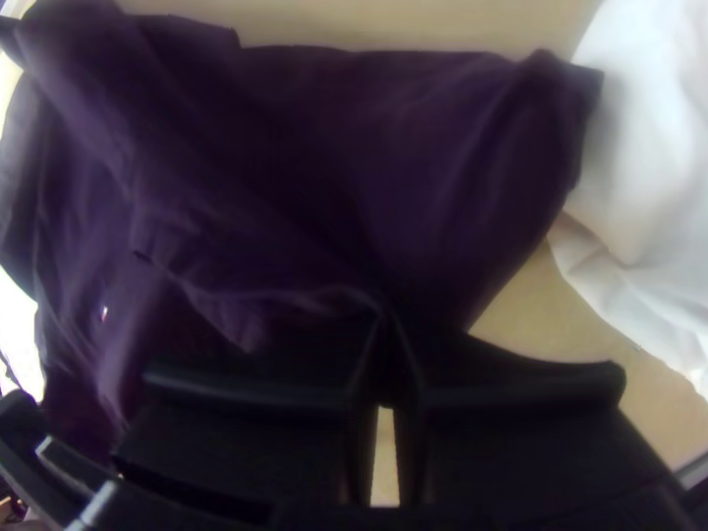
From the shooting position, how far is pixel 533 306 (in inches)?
6.47

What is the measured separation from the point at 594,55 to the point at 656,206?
9.0cm

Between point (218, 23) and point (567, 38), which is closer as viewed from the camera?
point (567, 38)

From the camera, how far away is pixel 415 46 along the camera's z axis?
157 millimetres

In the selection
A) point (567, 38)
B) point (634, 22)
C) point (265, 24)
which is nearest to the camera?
point (634, 22)

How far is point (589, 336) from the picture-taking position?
16.1 cm

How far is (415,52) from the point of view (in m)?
0.157

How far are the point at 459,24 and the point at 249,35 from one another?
0.432 ft

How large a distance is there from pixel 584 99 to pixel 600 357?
5.88 inches

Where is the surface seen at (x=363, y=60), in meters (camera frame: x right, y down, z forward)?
(0.003, -0.110, 0.158)

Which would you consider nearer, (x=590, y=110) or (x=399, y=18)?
(x=590, y=110)

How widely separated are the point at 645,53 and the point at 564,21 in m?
0.067

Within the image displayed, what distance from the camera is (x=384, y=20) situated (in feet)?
0.519

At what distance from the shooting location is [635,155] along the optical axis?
0.107 metres

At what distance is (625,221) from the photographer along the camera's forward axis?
4.63 inches

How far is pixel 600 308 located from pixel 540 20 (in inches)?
7.04

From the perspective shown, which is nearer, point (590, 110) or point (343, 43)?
point (590, 110)

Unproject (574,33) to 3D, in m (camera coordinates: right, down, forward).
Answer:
(0.135, -0.141, 0.138)

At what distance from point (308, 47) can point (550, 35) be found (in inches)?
5.78

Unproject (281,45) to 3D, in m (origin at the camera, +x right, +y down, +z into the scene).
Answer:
(-0.046, -0.125, 0.163)

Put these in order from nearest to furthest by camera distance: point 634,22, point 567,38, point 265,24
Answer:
point 634,22 < point 567,38 < point 265,24

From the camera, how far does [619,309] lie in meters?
0.146

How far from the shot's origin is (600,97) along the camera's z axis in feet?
0.376
